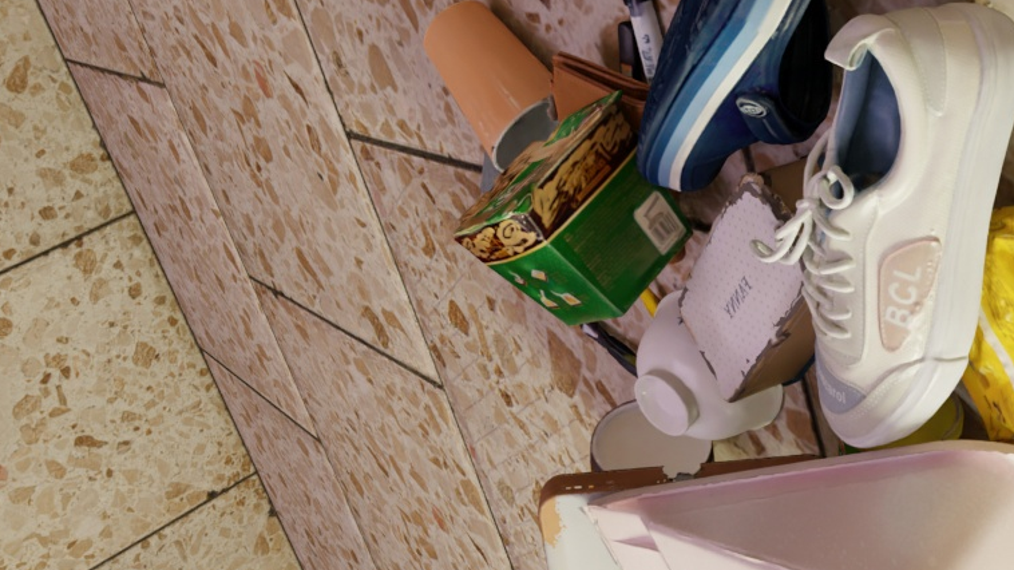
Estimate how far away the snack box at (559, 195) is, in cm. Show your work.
Opposite edges: (618, 94), (473, 254)
Actual size ≈ 13.8 cm
Size in the image = √((618 - 473)² + (254 - 94)²) = 216 px
Focal length ≈ 1230 px
Depth = focal length × actual size / size in the image = 1230 × 13.8 / 216 = 78.6 cm
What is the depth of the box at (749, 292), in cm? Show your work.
Opposite edges: (747, 174), (758, 393)
Actual size ≈ 13.5 cm
Size in the image = √((758 - 747)² + (393 - 174)²) = 219 px
Depth = focal length × actual size / size in the image = 1230 × 13.5 / 219 = 75.8 cm
